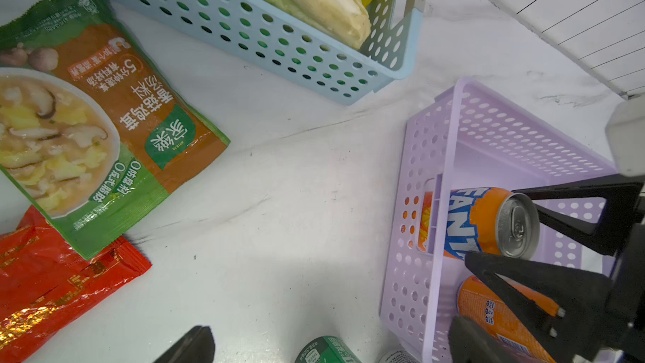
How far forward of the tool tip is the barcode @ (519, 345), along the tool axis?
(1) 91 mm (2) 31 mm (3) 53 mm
1
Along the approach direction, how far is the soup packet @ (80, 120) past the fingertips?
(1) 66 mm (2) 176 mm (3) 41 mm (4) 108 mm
4
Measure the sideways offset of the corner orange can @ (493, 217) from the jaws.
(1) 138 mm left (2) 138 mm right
2
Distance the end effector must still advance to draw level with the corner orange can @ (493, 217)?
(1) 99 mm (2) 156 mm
1
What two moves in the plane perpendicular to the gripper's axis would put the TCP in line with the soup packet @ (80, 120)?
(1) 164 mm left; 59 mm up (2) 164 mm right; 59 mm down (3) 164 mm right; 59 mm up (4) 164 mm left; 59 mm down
1
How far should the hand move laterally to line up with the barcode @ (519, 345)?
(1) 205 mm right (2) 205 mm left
1
